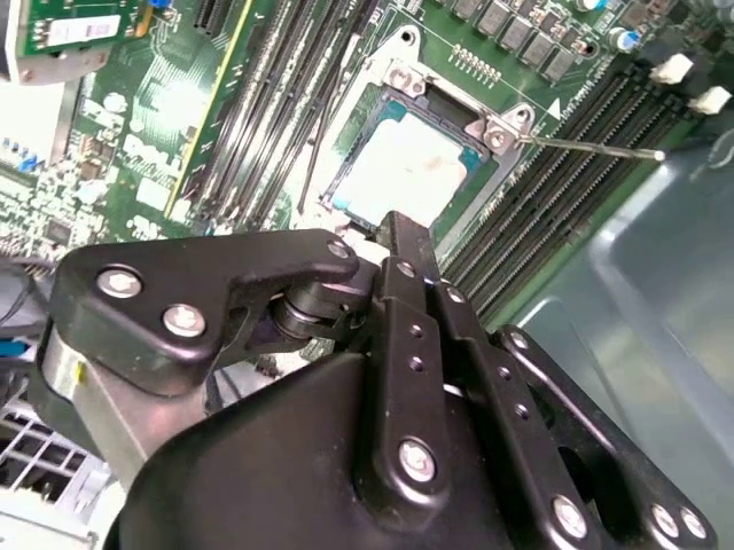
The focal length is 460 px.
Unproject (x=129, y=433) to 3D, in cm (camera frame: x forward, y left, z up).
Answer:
(6.4, 3.4, -2.3)

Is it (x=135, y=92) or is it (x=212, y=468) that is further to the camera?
(x=135, y=92)

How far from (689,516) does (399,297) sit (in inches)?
2.83

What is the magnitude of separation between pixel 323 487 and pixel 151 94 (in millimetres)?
184

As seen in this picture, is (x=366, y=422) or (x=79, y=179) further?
(x=79, y=179)

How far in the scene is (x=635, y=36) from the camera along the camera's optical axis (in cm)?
16.6

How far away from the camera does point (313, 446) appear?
67mm

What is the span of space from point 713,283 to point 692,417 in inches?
1.83

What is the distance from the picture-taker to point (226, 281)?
87 millimetres

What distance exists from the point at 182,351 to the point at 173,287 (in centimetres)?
1.5

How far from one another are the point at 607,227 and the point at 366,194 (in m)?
0.11

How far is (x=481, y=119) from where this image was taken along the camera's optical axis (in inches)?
7.31

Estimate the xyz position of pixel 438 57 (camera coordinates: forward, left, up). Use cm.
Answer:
(17.7, -2.9, 8.4)

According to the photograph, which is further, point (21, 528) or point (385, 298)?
point (21, 528)

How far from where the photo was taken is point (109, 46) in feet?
0.52

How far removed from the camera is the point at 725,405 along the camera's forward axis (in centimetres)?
12.8

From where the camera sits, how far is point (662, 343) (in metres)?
0.16

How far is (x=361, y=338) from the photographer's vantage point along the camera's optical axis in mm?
104

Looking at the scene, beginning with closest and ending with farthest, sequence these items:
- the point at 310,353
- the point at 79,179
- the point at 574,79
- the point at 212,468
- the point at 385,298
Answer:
1. the point at 212,468
2. the point at 385,298
3. the point at 574,79
4. the point at 79,179
5. the point at 310,353

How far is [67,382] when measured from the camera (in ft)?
0.25

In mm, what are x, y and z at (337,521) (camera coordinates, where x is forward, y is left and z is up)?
(59, 4, -33)

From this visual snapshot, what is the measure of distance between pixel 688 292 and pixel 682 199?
4.5cm

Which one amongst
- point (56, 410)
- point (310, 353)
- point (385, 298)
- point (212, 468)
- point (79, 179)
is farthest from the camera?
point (310, 353)
